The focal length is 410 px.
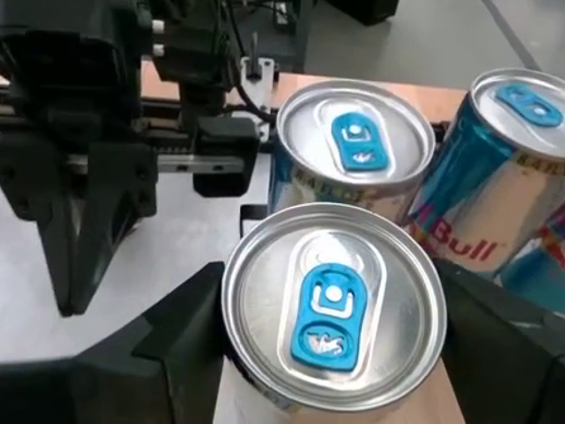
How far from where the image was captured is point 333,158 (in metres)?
0.126

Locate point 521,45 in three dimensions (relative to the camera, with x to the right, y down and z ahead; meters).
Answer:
(1.476, -1.030, 2.507)

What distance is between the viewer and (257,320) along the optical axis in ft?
0.295

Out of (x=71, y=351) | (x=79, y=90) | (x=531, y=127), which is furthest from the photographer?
(x=71, y=351)

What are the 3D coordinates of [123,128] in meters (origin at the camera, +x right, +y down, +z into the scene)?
(-0.082, -0.043, 0.215)

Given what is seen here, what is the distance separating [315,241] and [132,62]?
0.478 ft

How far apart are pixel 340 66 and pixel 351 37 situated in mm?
339

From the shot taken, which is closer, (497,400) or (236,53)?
(497,400)

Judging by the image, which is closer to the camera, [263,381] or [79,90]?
[263,381]

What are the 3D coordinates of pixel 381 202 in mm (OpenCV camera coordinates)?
(30, -3, 124)

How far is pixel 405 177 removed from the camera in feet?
0.405

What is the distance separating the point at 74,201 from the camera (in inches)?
7.89

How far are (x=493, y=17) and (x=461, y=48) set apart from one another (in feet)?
1.888

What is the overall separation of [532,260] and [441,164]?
0.292 ft

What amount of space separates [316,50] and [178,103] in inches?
76.00

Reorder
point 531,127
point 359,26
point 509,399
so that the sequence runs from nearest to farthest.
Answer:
point 509,399 → point 531,127 → point 359,26

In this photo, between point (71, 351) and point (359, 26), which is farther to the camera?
point (359, 26)

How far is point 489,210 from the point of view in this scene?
0.158 metres

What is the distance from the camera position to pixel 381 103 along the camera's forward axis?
0.143m

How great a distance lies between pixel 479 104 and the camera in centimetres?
15.1

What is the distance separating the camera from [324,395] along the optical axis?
8.1cm

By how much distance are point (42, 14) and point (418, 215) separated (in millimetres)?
181

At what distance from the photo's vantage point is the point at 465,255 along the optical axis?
17.7 cm
